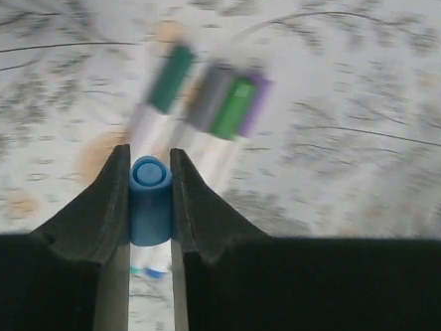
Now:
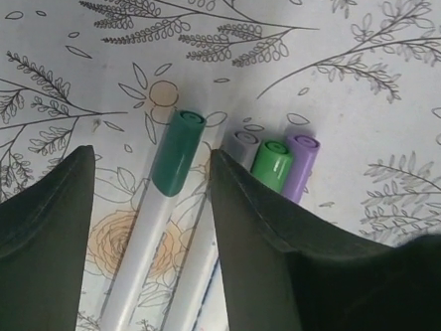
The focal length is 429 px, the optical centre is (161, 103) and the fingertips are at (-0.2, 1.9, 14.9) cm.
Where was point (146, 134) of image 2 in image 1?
[147, 64]
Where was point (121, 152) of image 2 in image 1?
[124, 79]
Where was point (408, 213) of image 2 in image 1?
[313, 142]
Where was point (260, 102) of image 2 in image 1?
[234, 47]
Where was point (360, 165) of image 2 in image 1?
[289, 103]
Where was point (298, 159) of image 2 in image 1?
[256, 91]
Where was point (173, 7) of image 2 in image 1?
out of view
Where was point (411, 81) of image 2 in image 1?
[328, 42]
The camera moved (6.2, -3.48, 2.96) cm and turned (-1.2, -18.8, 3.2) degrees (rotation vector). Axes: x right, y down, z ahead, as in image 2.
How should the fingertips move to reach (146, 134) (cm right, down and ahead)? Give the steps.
Same point in image 1: (147, 64)
Lens distortion: small
Without the rotation = (147, 64) rotated by (1.2, 18.8, -3.2) degrees = (289, 50)
Disparity in x = 289 - 146 = 143 px
Pixels from centre = 289 - 161 = 128 px
Depth = (focal length * move right - pixels from centre * move ahead) / disparity = (429 * 6.2 - 128 * 2.96) / 143 = (2659.8 - 378.88) / 143 = 2280.92 / 143 = 16.0 cm
Right of the camera = (x - centre x) * depth / focal length = (146 - 161) * 16.0 / 429 = -0.6 cm
Down from the camera = (y - centre y) * depth / focal length = (134 - 103) * 16.0 / 429 = 1.2 cm
Offset = (right, down, depth) - fingertips = (-0.6, 1.2, 16.0) - (-0.2, 1.9, 14.9) = (-0.4, -0.7, 1.1) cm
Is that point where the fingertips would close? maybe
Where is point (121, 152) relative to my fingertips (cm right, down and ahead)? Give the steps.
Same point in image 1: (124, 79)
Lens distortion: small
Without the rotation = (124, 79) rotated by (1.2, 18.8, -3.2) degrees = (265, 67)
Disparity in x = 265 - 121 = 144 px
Pixels from centre = 265 - 161 = 104 px
Depth = (focal length * move right - pixels from centre * move ahead) / disparity = (429 * 6.2 - 104 * 2.96) / 144 = (2659.8 - 307.84) / 144 = 2351.96 / 144 = 16.3 cm
Right of the camera = (x - centre x) * depth / focal length = (121 - 161) * 16.3 / 429 = -1.5 cm
Down from the camera = (y - centre y) * depth / focal length = (152 - 103) * 16.3 / 429 = 1.9 cm
Offset = (right, down, depth) - fingertips = (-1.5, 1.9, 16.3) - (-0.2, 1.9, 14.9) = (-1.3, 0.0, 1.4) cm
Is that point where the fingertips would close? maybe
